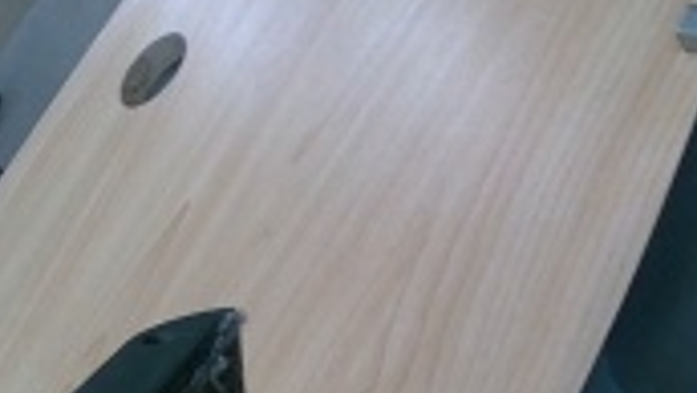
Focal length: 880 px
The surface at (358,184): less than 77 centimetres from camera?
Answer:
Yes.
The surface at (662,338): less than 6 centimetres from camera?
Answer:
No.
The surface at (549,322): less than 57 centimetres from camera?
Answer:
Yes.
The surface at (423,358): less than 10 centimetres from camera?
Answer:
No.
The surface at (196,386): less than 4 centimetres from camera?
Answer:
No.
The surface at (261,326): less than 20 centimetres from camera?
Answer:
No.
